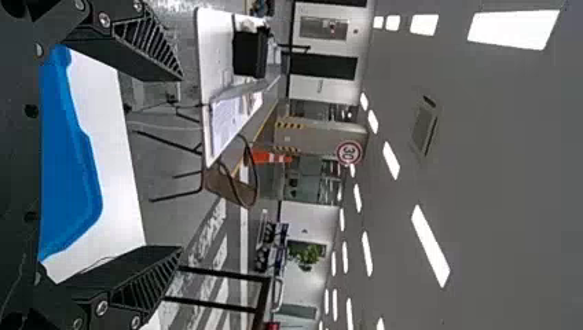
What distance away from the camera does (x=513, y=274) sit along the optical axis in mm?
2228

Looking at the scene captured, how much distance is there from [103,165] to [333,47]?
9610 mm

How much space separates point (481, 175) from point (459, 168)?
413 millimetres

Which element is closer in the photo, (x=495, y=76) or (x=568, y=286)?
(x=568, y=286)

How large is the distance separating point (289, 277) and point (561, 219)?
30.905 ft

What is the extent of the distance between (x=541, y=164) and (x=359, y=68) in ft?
26.191

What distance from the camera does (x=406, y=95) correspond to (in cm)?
533.8

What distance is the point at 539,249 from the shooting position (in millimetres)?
2014

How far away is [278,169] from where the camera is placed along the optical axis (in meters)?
10.572

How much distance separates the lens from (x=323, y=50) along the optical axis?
9332 millimetres

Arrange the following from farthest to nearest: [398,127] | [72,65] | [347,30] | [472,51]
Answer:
[347,30], [398,127], [472,51], [72,65]

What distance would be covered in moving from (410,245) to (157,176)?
364.1cm

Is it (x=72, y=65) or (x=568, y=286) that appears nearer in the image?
(x=72, y=65)

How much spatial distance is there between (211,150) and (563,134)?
222.3 cm

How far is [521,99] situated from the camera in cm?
235.0

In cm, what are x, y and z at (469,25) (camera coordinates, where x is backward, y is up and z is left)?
(-332.8, 156.7, -200.7)

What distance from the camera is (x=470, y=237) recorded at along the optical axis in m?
2.837

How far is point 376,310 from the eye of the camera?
5648mm

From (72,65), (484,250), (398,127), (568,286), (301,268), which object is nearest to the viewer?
(72,65)

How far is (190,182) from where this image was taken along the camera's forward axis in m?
2.913

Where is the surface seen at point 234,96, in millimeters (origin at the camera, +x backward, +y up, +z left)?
(-1146, 259, 221)

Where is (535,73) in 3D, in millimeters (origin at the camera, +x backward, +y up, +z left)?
(-2237, 688, -1851)

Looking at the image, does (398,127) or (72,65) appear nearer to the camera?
(72,65)
